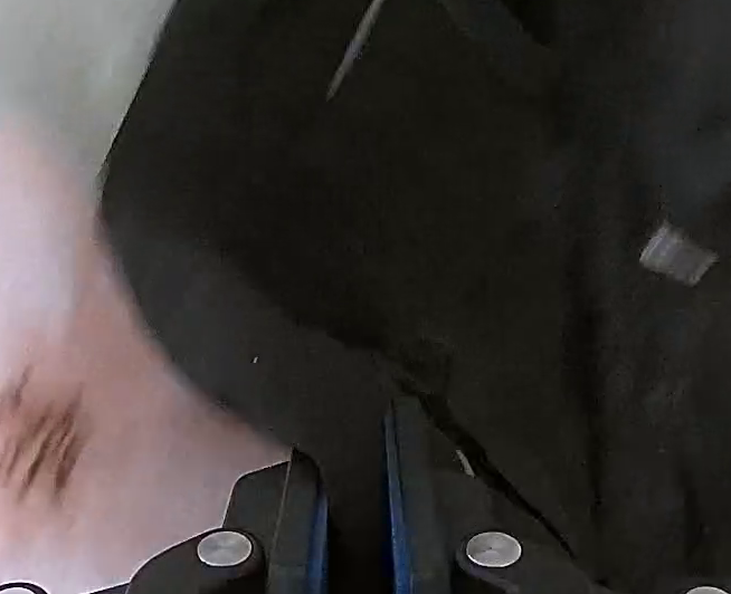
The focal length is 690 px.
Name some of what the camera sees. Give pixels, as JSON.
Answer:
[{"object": "black jacket", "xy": [493, 96]}]

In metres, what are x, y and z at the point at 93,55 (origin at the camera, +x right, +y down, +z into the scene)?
(-0.105, -0.091, 0.241)

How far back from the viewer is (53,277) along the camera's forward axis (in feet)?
0.761

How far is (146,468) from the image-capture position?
0.250 m

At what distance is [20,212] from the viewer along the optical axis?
22.5cm

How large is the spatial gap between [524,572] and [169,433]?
20.3 centimetres

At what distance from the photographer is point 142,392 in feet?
0.823

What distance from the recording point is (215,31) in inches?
9.37

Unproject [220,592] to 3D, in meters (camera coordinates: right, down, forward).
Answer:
(-0.017, 0.034, 0.074)

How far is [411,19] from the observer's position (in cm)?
28.8

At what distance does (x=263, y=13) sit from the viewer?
247mm

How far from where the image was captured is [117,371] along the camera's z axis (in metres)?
0.245
